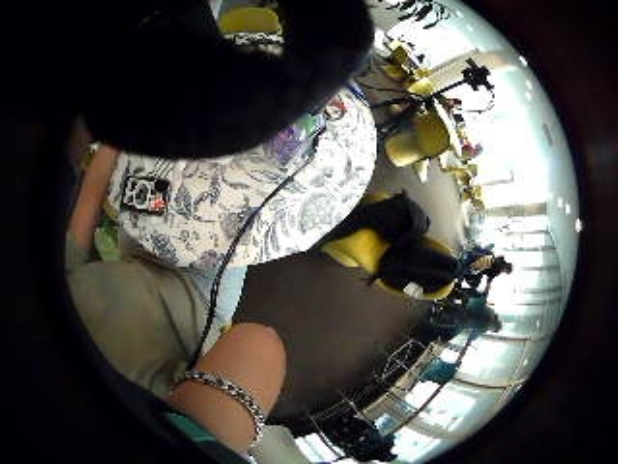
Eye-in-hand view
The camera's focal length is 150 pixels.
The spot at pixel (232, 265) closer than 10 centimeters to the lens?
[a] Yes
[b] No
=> [b]
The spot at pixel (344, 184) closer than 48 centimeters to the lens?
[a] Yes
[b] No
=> [a]
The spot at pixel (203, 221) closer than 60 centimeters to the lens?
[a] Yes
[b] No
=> [a]
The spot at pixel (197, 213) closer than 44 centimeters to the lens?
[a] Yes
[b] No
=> [a]
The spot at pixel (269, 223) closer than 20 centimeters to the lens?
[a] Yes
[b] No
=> [b]
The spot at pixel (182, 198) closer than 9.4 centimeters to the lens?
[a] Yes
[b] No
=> [b]
